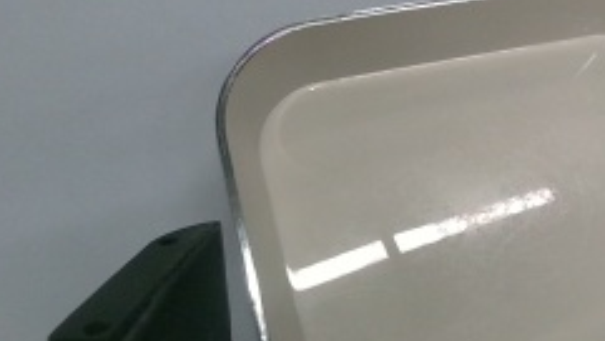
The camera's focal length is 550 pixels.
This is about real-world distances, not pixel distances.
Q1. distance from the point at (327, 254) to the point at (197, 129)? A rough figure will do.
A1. Approximately 57mm.

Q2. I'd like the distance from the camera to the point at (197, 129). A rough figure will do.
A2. Approximately 172mm.

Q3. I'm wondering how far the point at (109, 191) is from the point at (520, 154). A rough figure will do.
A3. Approximately 123mm.

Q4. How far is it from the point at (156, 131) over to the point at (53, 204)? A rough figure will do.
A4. Approximately 35mm.

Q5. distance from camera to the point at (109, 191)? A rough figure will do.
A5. Approximately 163mm.

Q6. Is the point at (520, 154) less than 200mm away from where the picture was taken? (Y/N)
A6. Y.

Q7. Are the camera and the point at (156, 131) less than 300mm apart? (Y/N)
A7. Y.

